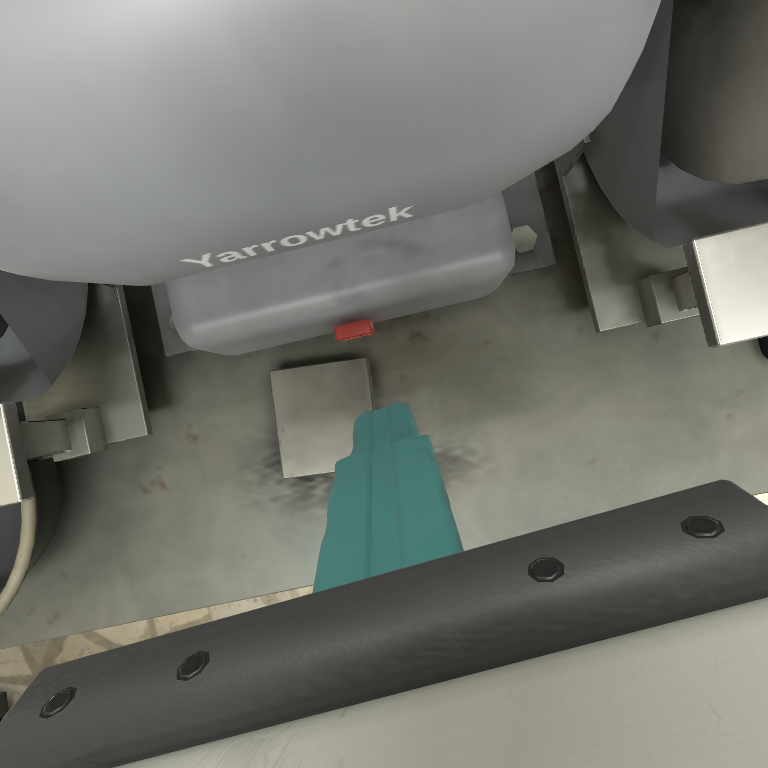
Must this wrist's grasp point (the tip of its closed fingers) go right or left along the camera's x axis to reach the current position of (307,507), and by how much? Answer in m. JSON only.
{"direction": "left", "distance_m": 0.042}

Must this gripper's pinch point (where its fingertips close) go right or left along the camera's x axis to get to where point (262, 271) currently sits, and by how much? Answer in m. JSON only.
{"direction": "left", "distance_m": 0.052}

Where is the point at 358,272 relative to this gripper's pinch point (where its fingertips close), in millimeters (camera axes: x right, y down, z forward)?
(-13, -65, 11)

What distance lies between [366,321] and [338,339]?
0.57 inches

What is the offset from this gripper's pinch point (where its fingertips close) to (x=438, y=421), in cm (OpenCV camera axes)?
(2.6, 0.0, 6.6)

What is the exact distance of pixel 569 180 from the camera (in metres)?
0.216

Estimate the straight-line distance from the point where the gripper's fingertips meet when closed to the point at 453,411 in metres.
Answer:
0.074

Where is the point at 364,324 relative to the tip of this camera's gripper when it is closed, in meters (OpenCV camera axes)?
(-0.011, -0.046, 0.024)

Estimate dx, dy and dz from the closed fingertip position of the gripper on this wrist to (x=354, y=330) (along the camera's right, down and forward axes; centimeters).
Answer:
(-1.5, -4.3, 2.4)

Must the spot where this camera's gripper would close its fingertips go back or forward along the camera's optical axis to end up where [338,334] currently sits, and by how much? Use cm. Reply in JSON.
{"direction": "forward", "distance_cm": 2.5}

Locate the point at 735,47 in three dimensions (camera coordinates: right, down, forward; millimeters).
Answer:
(98, -94, 135)

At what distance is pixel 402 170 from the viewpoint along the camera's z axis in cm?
10.8

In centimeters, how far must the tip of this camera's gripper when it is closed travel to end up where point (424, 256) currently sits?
7.3

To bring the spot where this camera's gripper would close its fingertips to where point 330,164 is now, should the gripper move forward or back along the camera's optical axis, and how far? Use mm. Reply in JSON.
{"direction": "back", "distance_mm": 82}

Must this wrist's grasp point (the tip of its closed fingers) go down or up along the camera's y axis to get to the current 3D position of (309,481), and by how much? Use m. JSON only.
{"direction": "down", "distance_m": 0.031}

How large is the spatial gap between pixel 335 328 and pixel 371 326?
1.6 centimetres

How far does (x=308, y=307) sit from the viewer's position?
0.198m

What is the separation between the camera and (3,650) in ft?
3.296

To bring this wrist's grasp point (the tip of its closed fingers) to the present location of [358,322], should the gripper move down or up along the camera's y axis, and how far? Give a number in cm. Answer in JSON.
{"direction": "up", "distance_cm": 4.6}
